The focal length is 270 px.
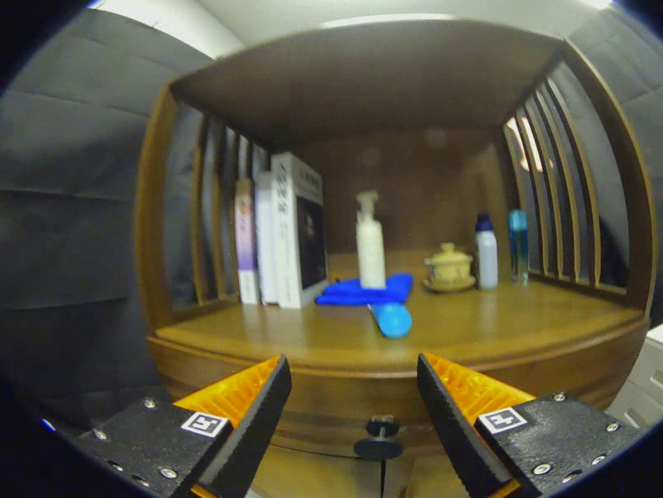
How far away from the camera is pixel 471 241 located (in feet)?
1.601

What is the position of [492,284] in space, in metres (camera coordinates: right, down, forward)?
(0.251, 0.065, 0.368)

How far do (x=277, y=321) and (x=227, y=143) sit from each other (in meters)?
0.353

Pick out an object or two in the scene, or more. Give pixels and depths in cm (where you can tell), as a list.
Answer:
- bottles [487,255]: 36.9 cm
- drawer knob [380,437]
- books [281,229]: 39.3 cm
- countertop [474,333]: 21.5 cm

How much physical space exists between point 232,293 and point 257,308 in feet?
0.215

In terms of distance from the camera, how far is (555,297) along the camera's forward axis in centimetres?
25.5

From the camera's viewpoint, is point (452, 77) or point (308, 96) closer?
point (452, 77)

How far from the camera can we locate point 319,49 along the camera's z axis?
23.1 centimetres

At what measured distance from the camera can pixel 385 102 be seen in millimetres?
377

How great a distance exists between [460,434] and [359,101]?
1.528 feet

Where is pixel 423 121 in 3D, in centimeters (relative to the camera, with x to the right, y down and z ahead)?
(17.5, -28.4, 44.7)

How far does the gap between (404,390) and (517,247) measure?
1.184ft

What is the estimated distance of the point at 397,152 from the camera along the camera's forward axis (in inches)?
20.19

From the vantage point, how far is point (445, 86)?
1.005ft

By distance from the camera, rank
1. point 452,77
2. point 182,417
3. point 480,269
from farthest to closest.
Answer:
point 480,269 → point 452,77 → point 182,417

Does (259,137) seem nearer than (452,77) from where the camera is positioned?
No

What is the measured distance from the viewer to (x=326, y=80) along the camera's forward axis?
1.009ft

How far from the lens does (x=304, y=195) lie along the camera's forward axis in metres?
0.434
